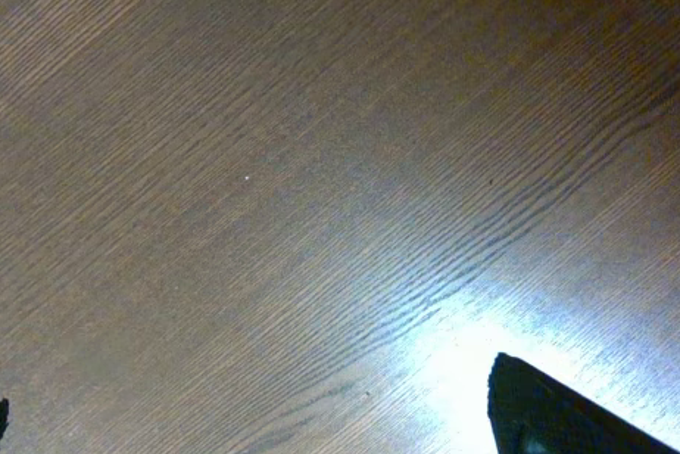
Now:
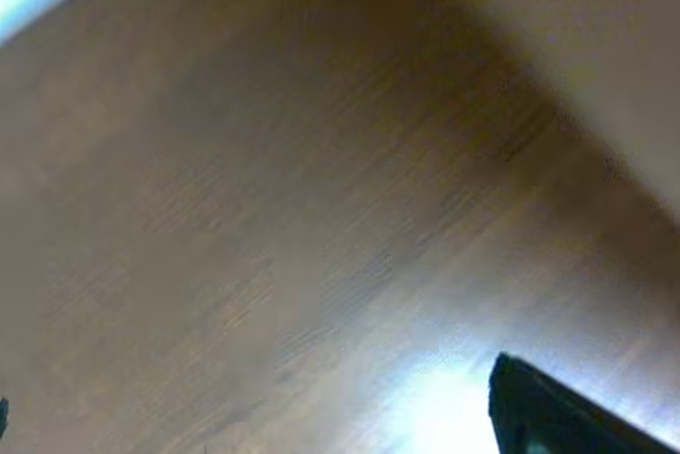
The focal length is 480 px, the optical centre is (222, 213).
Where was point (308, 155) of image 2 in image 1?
[390, 81]
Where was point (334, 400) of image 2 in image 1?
[402, 414]
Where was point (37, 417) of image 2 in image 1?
[11, 440]
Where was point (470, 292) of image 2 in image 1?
[588, 279]
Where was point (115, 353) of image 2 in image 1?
[114, 357]
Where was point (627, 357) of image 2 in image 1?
out of view
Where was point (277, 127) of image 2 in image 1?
[348, 36]
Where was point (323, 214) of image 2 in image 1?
[405, 169]
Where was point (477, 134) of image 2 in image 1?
[631, 56]
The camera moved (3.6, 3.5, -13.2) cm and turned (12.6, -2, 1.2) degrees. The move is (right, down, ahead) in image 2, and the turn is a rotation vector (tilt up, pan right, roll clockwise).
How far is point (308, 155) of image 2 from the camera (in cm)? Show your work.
In image 1: (390, 81)
Lens distortion: small
Without the rotation = (390, 81) rotated by (-12.6, 2, -1.2) degrees = (401, 185)
Shift in x = 401 - 308 = 93 px
Pixels from centre = 401 - 222 = 179 px
Depth = (focal length × move right - pixels from centre × move ahead) / shift = (480 × 3.6 - 179 × (-13.2)) / 93 = (1728 - (-2362.8)) / 93 = 4090.8 / 93 = 44.0 cm
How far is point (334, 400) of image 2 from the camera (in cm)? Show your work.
In image 1: (402, 414)
Lens distortion: small
Without the rotation = (402, 414) rotated by (-12.6, 2, -1.2) degrees = (453, 553)
Shift in y = 553 - 400 = 153 px
Pixels from centre = 553 - 213 = 340 px
Depth = (focal length × move down - pixels from centre × move ahead) / shift = (480 × 3.5 - 340 × (-13.2)) / 153 = (1680 - (-4488)) / 153 = 6168 / 153 = 40.3 cm
